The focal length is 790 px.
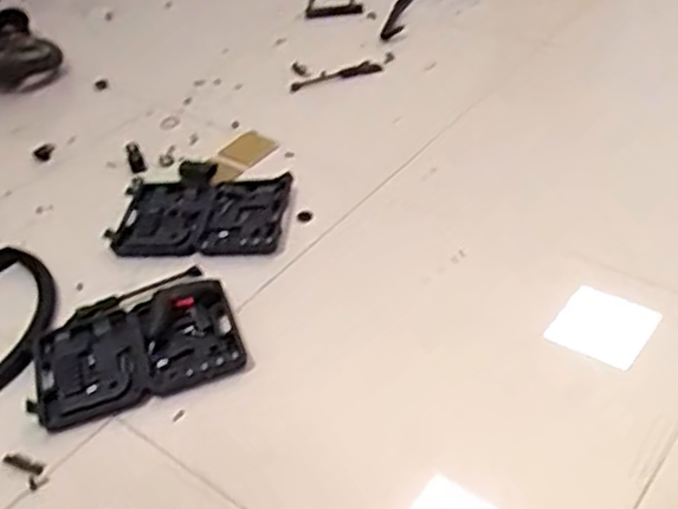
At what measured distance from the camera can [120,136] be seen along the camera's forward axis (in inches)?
78.33

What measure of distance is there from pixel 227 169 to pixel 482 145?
23.74 inches

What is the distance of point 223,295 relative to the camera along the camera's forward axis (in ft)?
4.960

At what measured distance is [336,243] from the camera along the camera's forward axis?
1.716 metres

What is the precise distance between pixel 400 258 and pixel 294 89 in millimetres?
795

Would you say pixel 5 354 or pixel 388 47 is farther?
pixel 388 47

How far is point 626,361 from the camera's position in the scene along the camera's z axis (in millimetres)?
1626

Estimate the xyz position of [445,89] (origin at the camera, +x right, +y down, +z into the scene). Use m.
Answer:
(0.303, -0.470, 2.246)

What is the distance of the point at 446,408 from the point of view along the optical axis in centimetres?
165.2

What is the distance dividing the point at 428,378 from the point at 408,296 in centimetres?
17.7

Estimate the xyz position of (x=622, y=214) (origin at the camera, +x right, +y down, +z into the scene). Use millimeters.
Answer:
(587, -82, 1634)

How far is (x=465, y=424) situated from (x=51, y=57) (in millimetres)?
1506

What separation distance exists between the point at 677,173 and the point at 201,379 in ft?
3.570

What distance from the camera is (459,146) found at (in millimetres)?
1848

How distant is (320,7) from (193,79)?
0.563m

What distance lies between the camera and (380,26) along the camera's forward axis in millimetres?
2462

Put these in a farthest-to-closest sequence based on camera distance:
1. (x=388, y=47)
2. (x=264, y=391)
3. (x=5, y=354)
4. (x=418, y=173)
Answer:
(x=388, y=47) > (x=418, y=173) > (x=264, y=391) > (x=5, y=354)

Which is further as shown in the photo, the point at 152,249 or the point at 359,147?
the point at 359,147

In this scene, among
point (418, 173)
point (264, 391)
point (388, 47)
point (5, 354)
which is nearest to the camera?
point (5, 354)

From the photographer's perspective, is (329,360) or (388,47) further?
(388,47)

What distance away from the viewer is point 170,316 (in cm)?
147.8

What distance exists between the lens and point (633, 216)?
1.625 metres

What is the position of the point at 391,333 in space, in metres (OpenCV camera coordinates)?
(0.109, 0.165, 1.647)
